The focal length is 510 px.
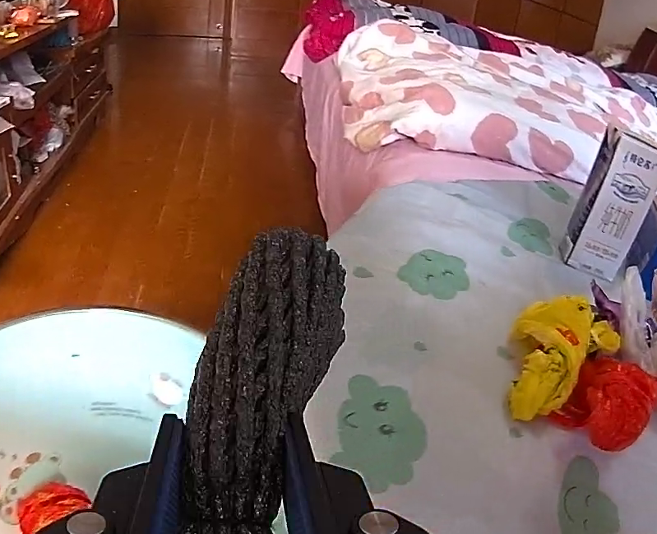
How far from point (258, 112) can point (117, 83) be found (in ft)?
2.694

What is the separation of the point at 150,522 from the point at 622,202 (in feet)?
1.421

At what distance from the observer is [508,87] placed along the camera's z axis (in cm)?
110.9

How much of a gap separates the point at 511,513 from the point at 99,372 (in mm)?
258

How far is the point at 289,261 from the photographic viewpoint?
5.26 inches

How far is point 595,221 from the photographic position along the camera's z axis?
1.306ft

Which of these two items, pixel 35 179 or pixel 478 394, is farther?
pixel 35 179

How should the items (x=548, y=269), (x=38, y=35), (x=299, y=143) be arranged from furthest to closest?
(x=299, y=143)
(x=38, y=35)
(x=548, y=269)

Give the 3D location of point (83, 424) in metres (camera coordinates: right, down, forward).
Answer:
(-0.170, 0.111, 0.316)

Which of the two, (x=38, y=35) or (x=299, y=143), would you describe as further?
(x=299, y=143)

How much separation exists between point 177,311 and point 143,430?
85.6 cm

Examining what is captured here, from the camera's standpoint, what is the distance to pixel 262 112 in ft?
7.778

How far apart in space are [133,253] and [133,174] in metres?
0.481

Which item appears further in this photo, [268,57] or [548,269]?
[268,57]

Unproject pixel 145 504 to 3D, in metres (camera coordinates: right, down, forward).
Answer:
(-0.031, 0.042, 0.078)

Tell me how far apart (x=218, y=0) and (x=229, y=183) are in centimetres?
247.6

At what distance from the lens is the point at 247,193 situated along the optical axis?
65.97 inches

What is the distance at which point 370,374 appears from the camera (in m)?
0.265

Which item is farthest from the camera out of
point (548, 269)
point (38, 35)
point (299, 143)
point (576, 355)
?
point (299, 143)

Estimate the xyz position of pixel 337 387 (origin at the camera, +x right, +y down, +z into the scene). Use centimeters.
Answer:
(0.5, 6.1, 25.4)

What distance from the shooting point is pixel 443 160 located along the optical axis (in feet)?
3.078

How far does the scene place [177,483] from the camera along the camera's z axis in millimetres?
94

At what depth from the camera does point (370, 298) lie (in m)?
0.317
